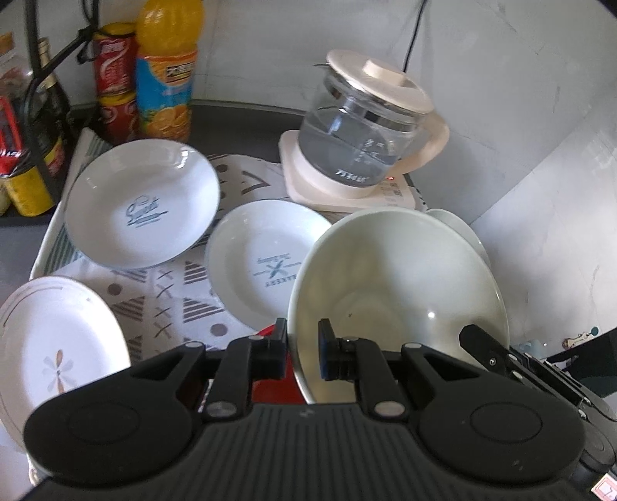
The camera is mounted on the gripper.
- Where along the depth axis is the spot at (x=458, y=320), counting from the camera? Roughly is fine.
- Depth: 18 cm.
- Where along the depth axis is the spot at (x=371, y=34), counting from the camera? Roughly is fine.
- Depth: 33 cm.
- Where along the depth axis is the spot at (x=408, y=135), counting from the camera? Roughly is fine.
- Depth: 33 cm.
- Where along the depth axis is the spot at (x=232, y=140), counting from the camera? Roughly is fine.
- Depth: 42 cm.
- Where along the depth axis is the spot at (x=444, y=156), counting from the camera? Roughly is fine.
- Depth: 61 cm.
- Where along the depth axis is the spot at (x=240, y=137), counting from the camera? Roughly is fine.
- Depth: 42 cm.
